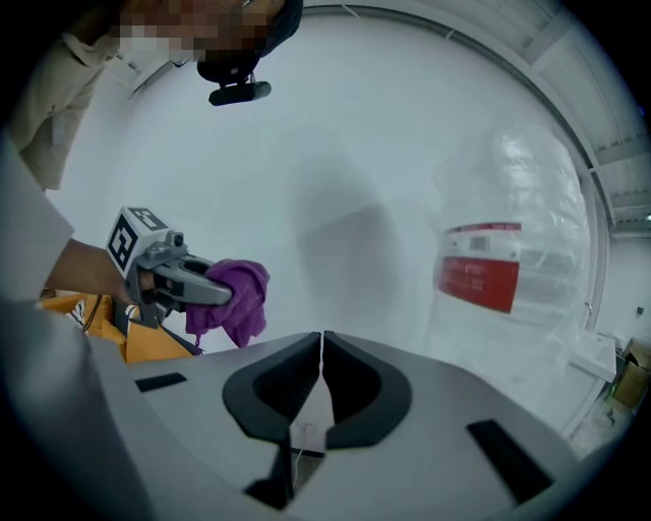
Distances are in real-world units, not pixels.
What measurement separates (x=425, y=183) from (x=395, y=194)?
10.5 centimetres

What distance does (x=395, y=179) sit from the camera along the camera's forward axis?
38.2cm

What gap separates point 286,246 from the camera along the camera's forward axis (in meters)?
0.42

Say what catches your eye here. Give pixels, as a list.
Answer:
- bottle (509,268)
- cloth (235,300)

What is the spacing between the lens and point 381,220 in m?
0.39

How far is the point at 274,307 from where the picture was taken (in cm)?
43.4

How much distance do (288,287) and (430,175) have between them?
531mm

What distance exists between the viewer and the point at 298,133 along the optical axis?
16.06 inches

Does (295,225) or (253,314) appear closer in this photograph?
(253,314)

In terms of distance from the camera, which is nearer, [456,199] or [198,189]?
[456,199]

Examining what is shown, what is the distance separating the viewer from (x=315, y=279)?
41.8cm

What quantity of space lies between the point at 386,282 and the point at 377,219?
17.1 cm

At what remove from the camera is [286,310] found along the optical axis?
430mm

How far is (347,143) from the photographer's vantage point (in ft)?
1.29

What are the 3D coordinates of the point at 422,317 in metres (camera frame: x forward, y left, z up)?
(0.382, -0.277, -0.174)

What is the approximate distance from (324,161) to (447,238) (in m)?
0.37

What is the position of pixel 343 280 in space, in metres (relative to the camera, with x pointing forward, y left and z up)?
(0.409, -0.046, -0.062)

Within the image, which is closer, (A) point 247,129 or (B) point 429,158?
(B) point 429,158
